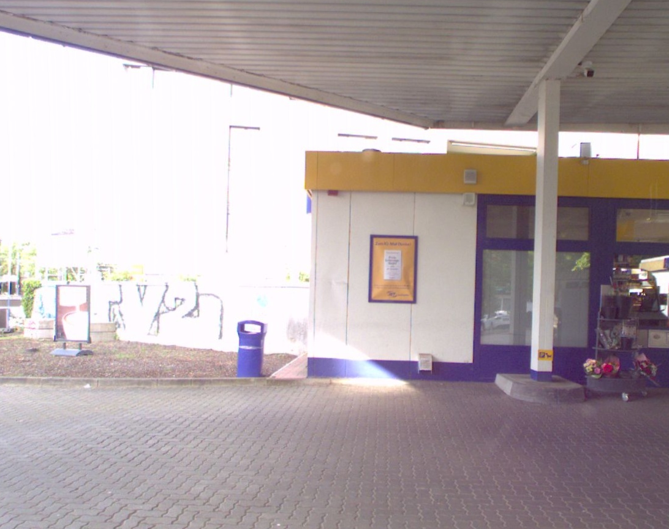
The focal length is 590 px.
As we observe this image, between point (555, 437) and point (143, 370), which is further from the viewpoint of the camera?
point (143, 370)

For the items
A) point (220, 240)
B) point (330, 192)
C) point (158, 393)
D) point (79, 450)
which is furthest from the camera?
point (220, 240)

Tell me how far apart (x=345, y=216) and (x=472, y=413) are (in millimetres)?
3794

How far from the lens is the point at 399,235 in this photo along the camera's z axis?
9.40 m

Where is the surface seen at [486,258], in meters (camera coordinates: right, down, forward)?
(2.42, -0.08, 9.33)

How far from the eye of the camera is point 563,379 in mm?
8366

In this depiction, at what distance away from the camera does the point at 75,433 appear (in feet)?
21.6

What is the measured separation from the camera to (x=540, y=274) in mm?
8249

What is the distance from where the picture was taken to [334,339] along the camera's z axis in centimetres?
935

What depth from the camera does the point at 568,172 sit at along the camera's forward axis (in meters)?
9.17

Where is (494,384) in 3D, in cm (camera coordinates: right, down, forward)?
(246, 180, 889)

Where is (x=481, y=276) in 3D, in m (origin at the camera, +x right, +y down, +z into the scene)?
(2.36, 0.18, 9.32)

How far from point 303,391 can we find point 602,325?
441 centimetres

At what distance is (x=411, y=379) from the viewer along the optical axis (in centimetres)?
922

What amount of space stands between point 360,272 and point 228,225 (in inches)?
1265

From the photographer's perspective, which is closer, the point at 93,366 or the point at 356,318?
the point at 356,318

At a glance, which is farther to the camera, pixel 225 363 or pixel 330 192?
pixel 225 363

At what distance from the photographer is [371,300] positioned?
934 centimetres

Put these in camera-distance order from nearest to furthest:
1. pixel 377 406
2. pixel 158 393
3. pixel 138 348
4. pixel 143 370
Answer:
pixel 377 406
pixel 158 393
pixel 143 370
pixel 138 348

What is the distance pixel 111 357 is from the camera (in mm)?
12825

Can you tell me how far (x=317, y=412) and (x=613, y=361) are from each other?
4815mm

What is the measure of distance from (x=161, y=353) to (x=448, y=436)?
9.74 m

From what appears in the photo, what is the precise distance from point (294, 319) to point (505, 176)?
6.72 meters
